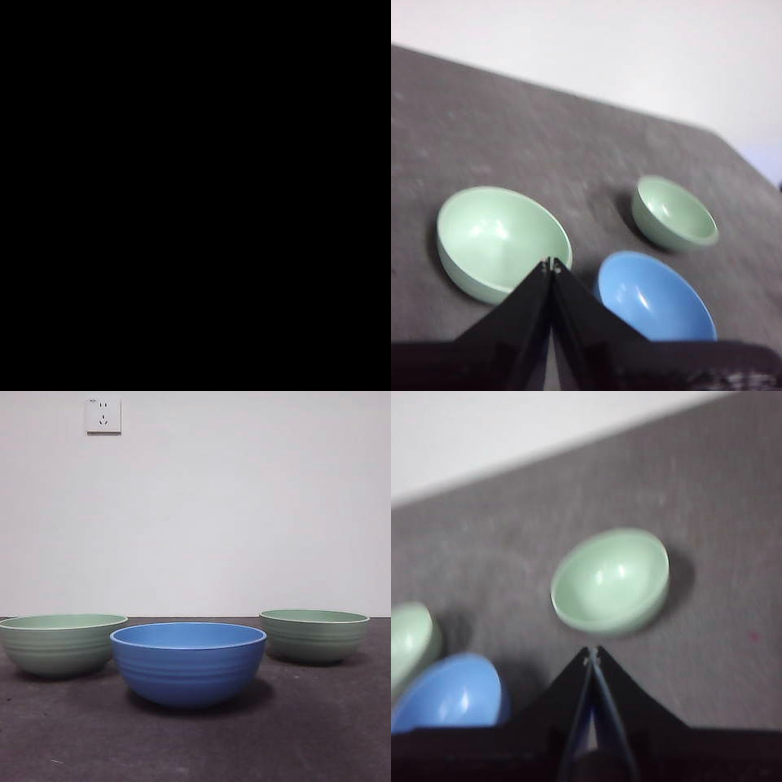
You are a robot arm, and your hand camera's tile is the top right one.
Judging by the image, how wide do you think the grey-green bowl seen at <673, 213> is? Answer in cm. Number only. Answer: 13
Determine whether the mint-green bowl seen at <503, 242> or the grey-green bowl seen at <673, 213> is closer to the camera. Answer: mint-green bowl
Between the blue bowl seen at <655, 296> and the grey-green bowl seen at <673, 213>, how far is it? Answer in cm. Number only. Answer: 21
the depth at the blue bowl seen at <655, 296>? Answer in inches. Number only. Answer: 17
